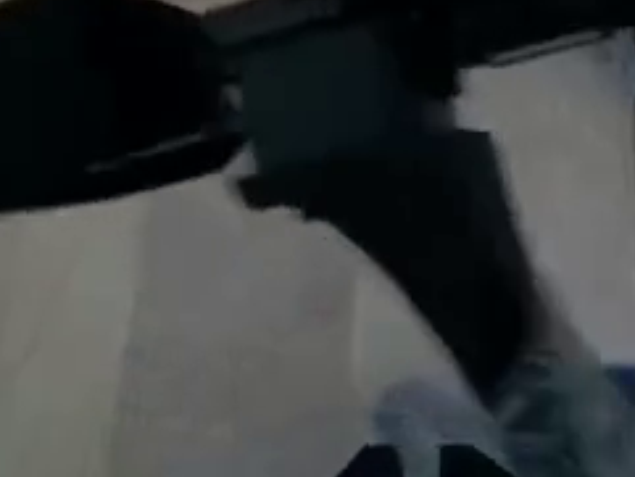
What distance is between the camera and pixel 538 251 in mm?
378

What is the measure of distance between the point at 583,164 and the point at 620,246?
4.5 cm

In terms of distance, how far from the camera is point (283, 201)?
115 millimetres

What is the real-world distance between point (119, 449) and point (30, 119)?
20.0 centimetres

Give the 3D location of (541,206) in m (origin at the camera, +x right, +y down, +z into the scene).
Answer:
(0.102, -0.014, 0.390)

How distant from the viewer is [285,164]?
111 millimetres

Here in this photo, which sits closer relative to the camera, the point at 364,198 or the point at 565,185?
the point at 364,198

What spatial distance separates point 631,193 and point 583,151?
0.030m

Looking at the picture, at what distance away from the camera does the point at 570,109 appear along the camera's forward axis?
0.423m

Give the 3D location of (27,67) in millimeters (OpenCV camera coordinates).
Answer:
(-41, -24, 124)

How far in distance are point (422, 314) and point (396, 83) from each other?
0.111ft

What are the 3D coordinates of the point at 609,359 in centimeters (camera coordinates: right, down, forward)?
(12.4, 5.1, 35.6)

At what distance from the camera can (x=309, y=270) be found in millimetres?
351

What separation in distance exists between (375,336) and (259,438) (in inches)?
2.53

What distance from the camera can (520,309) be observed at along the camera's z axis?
0.122m

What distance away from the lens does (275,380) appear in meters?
0.324

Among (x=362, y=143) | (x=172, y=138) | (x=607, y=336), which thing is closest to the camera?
(x=362, y=143)

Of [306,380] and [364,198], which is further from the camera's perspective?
[306,380]

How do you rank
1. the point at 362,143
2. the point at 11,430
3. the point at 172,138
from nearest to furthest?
the point at 362,143 < the point at 172,138 < the point at 11,430

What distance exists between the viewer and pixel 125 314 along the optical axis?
32.6 centimetres

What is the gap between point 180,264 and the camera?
341 mm

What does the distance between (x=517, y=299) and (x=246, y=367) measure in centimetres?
21.4
